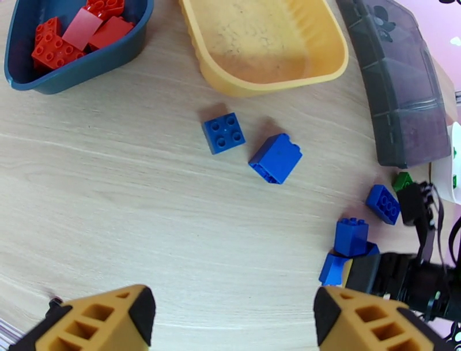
- the small red studded plastic brick at [53, 52] vert. offset from the tool axis, wrist cam (mm; use signs: + is up): +125
- remaining stroke from the jaw tips to the small red studded plastic brick at [53, 52] (mm): 143
- vertical error from the gripper's centerline to the yellow tray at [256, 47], wrist view (mm; use signs: + is up): +108
- delta to the blue brick at [277, 156] (gripper frame) (mm; positive means right and up and forward): [+41, +0, +154]
- jaw tips to the yellow tray forward along the approach axis (mm): 232
- gap fingertips the green brick at [404, 179] (mm): 341
- the yellow tray left-right offset from the jaws (mm; positive means right): +27
